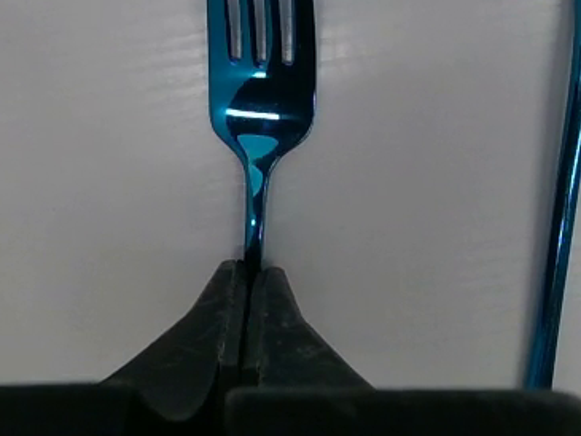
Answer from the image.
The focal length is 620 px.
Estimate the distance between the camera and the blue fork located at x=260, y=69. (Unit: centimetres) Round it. Around 13 centimeters.
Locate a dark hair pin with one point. Not found.
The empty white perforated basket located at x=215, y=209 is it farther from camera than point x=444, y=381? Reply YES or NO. Not in this picture.
